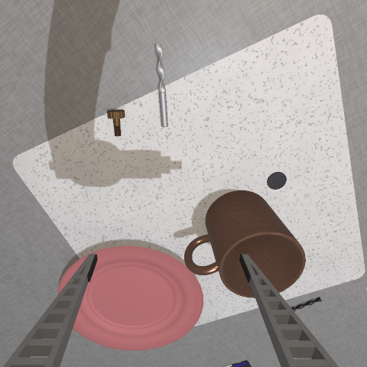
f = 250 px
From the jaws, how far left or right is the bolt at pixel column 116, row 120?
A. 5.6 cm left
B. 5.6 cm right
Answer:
A
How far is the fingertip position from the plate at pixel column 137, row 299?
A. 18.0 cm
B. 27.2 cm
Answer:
B
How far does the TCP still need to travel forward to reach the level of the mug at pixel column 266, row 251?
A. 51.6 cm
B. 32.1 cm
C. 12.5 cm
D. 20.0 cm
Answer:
C
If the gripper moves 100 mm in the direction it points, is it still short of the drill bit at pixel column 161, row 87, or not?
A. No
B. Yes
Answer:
B
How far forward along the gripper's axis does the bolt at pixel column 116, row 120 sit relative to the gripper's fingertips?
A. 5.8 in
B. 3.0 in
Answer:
A
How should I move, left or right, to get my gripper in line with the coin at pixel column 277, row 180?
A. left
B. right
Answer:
B
